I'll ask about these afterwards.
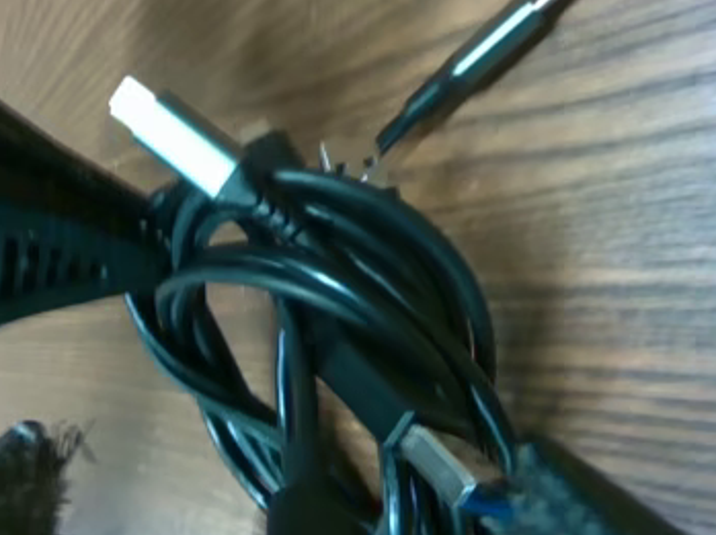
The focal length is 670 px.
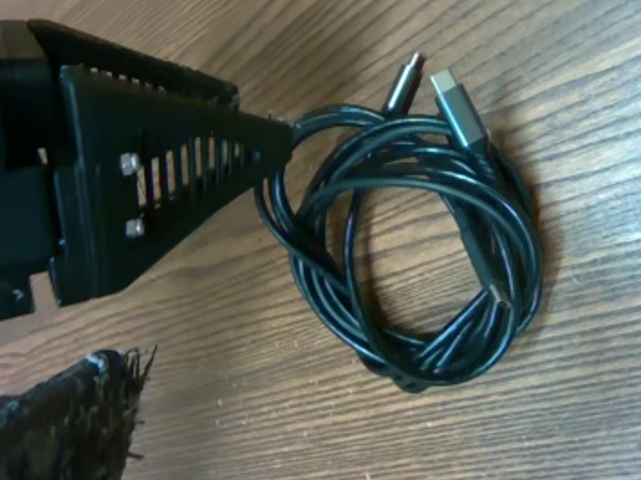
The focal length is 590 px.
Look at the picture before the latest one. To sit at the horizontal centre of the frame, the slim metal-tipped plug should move right.
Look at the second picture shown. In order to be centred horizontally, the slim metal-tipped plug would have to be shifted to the left.
